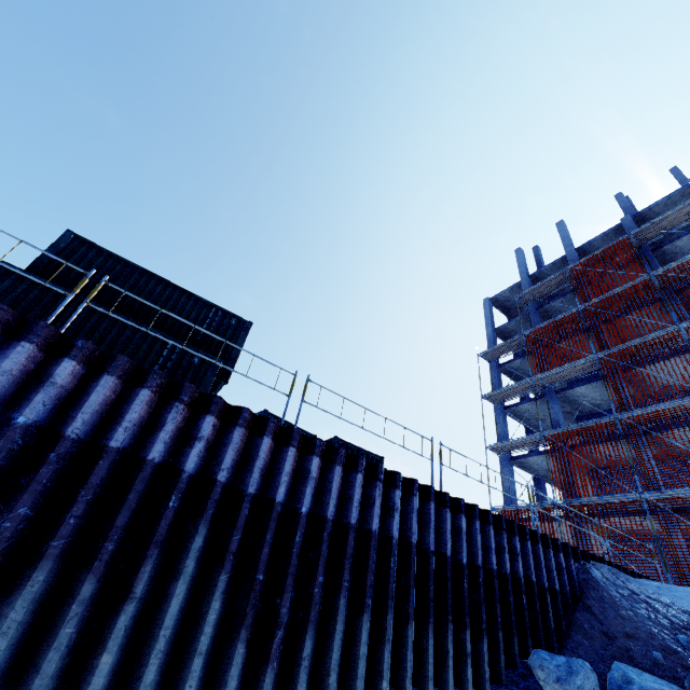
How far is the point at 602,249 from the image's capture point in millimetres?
23719

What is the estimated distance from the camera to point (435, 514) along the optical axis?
7.50 metres

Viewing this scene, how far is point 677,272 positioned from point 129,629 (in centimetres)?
2798

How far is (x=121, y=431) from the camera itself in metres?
4.67

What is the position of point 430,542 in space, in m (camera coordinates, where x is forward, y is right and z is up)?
(6.94, 1.72, -3.98)

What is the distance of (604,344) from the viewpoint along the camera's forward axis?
2259 cm

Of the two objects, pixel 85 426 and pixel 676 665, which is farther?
pixel 676 665

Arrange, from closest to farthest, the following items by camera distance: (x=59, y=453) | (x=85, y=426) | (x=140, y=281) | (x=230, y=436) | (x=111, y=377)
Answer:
(x=59, y=453) → (x=85, y=426) → (x=111, y=377) → (x=230, y=436) → (x=140, y=281)

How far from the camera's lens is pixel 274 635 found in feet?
15.5

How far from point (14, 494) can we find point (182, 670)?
2.84 m

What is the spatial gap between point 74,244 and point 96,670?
35.3 ft

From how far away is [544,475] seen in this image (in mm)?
25641

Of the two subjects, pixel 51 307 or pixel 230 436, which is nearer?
pixel 230 436

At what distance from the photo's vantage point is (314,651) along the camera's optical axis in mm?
5059

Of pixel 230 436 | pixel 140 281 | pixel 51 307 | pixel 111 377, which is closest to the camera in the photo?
pixel 111 377

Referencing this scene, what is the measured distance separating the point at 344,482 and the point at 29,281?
852cm

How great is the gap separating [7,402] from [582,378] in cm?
3213

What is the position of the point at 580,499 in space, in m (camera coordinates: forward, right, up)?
(19.28, 13.17, -8.65)

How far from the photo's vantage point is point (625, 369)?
1905 cm

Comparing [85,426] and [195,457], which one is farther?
[195,457]

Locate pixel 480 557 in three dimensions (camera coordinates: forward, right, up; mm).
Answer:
(7559, 2964, -4665)

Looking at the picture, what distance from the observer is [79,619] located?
3.76 m

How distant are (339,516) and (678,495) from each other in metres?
17.4
